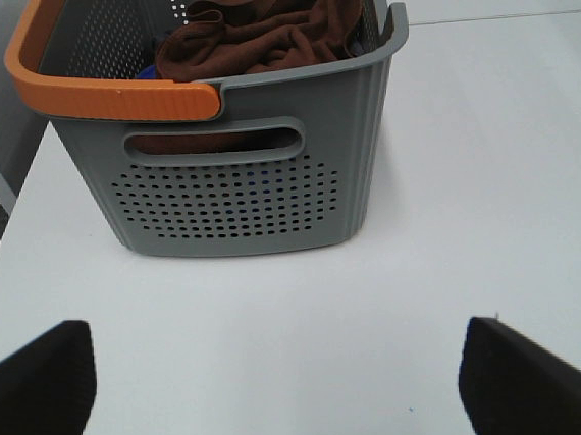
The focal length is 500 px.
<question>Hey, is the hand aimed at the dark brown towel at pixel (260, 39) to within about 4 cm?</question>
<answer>No.</answer>
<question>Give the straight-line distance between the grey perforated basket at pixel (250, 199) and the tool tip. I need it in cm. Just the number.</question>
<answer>26.9</answer>
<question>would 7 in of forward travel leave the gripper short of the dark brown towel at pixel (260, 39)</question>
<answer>Yes.</answer>
